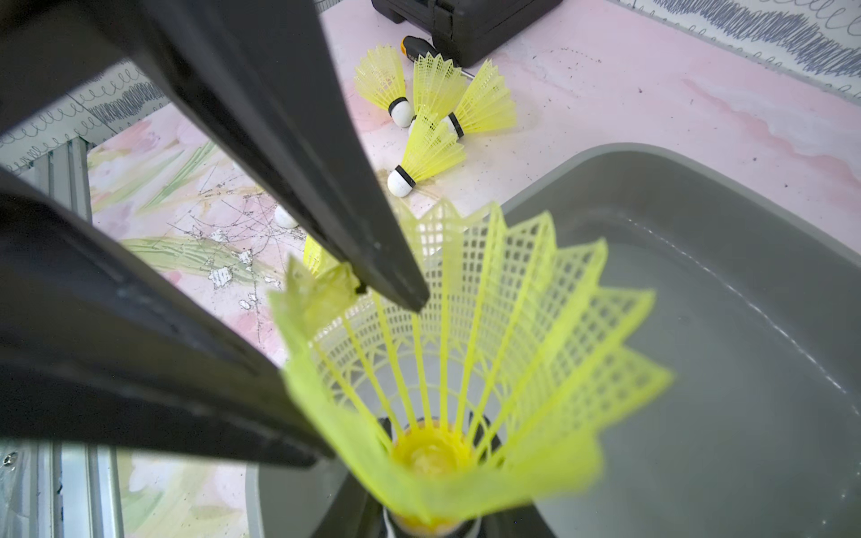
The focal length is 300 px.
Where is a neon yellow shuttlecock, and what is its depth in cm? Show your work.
Position in the image: (381, 86)
Opposite edges: (360, 94), (404, 83)
Span in the image = sqrt((404 - 360)**2 + (94 - 83)**2) = 45 px
Real span ~ 5.3 cm
Depth = focal length * real span / span in the image = 300 * 5.3 / 45 = 35.3 cm
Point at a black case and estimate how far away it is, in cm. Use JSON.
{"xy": [467, 27], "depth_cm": 34.4}
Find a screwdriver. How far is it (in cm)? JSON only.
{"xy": [410, 43], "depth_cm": 38.9}
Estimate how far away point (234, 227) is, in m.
0.337
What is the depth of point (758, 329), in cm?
20.9
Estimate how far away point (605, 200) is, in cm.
25.8
